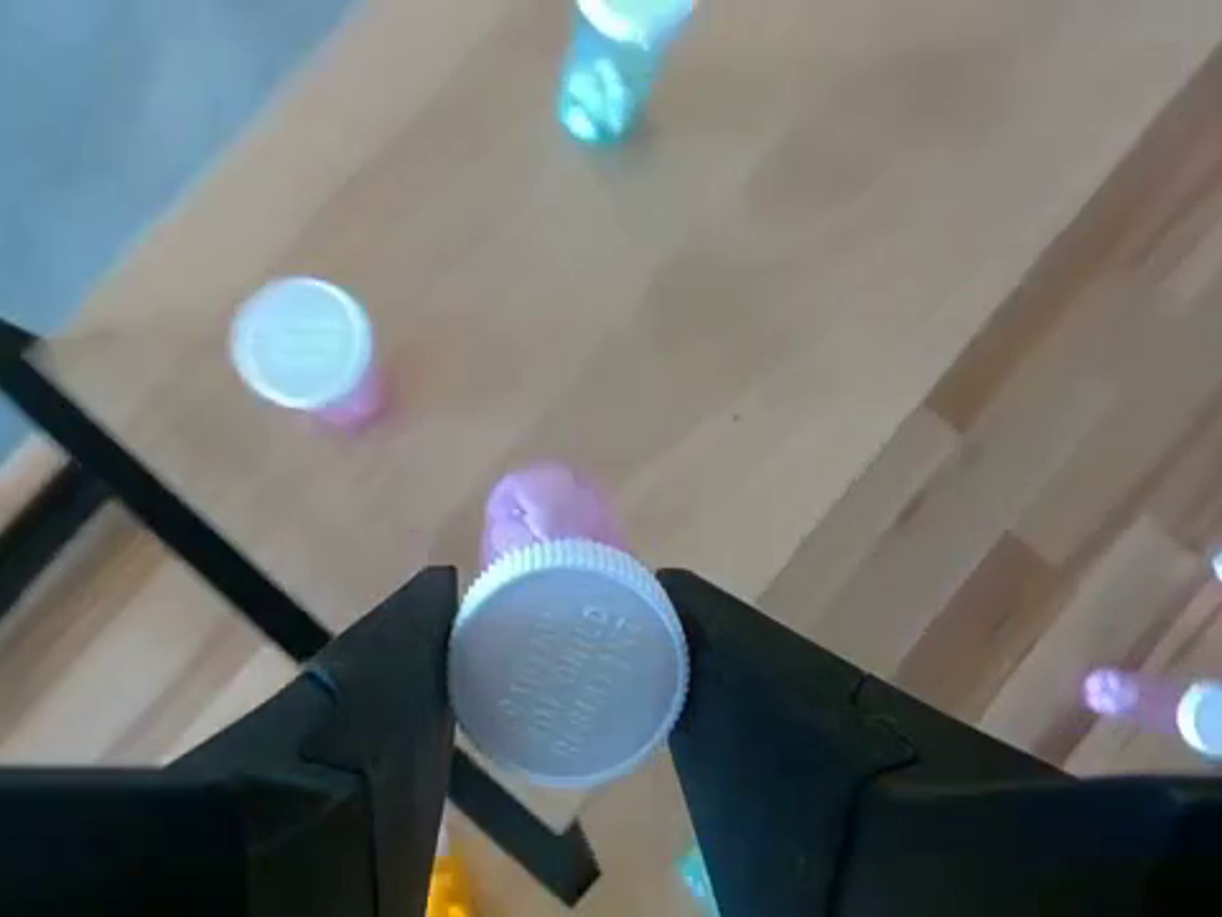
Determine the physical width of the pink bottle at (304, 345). Roughly 30 mm.
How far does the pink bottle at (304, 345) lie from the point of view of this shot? I'd say 167 mm.
